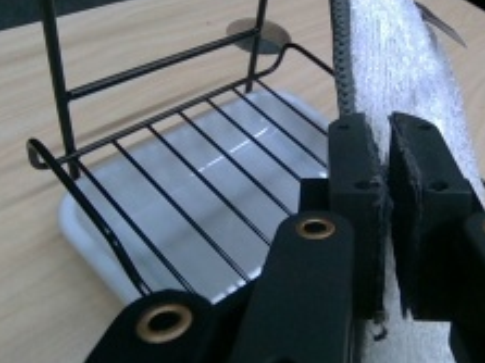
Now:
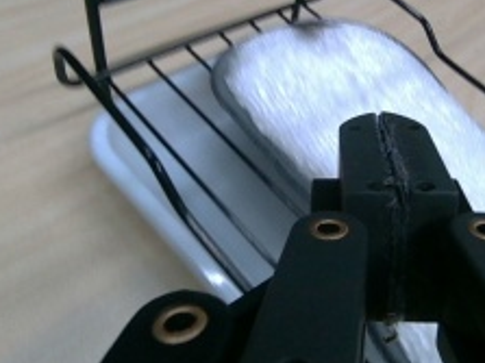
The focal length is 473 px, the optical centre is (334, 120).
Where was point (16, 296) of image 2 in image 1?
out of view
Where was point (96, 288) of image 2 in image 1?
[62, 349]
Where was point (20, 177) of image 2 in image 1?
out of view
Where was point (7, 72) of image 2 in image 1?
out of view
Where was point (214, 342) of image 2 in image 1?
on the gripper
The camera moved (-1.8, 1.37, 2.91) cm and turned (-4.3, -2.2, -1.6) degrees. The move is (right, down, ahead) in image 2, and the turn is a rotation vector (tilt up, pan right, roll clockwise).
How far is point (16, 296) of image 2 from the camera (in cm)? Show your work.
Same point in image 1: out of view, so can't triangulate
Depth ≈ 14.9 cm
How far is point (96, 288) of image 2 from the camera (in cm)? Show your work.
Same point in image 1: (62, 349)
Lens distortion: small
Corrected for the turn = (62, 349) rotated by (4.3, 2.2, 1.6) degrees = (88, 296)
Disparity in x = 88 - 96 = -8 px, too small to triangulate
Depth ≈ 15.6 cm
